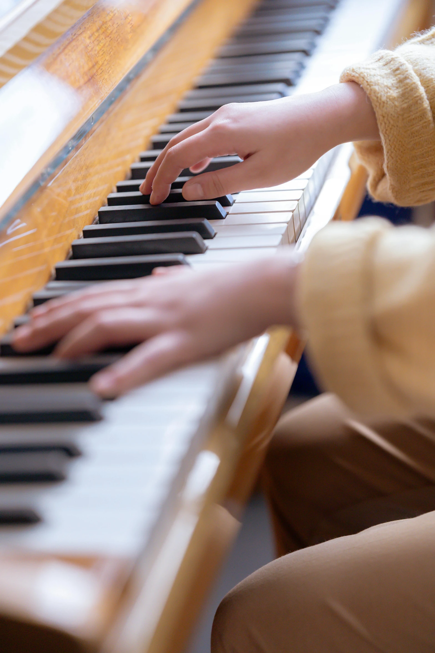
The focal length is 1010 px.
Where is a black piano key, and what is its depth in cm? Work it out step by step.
Pixel: (139, 245)
Edge pixels: (73, 248), (205, 243)
Size in pixels = sqrt((205 - 73)^2 + (248 - 243)^2) = 132 px
Actual size: about 8.8 cm
Depth = focal length * actual size / size in pixels = 1010 * 8.8 / 132 = 67.3 cm
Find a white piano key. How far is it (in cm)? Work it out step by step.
Pixel: (231, 255)
Edge pixels: (187, 259), (275, 251)
Size in pixels = sqrt((275 - 187)^2 + (259 - 251)^2) = 88 px
Actual size: about 5.7 cm
Depth = focal length * actual size / size in pixels = 1010 * 5.7 / 88 = 65.4 cm
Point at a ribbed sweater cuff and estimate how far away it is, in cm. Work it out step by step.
Pixel: (345, 314)
Edge pixels: (333, 224), (355, 410)
Size in pixels = sqrt((355 - 333)^2 + (410 - 224)^2) = 187 px
Actual size: about 9.2 cm
Depth = focal length * actual size / size in pixels = 1010 * 9.2 / 187 = 49.7 cm
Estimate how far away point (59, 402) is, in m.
0.520
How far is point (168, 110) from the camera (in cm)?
88.7
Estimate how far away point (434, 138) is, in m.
0.737
